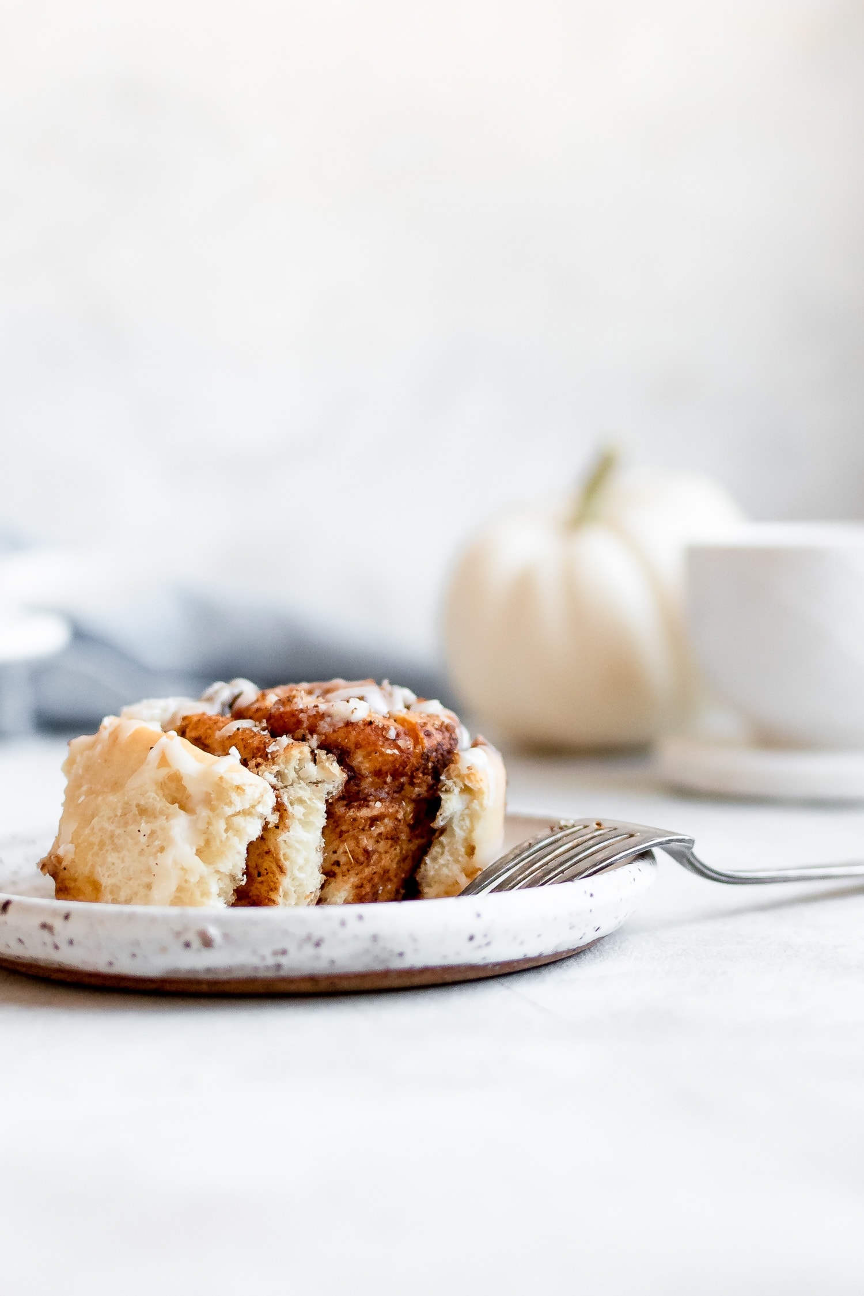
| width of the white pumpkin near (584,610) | 12.0 cm |
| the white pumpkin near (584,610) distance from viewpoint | 77.9 cm |
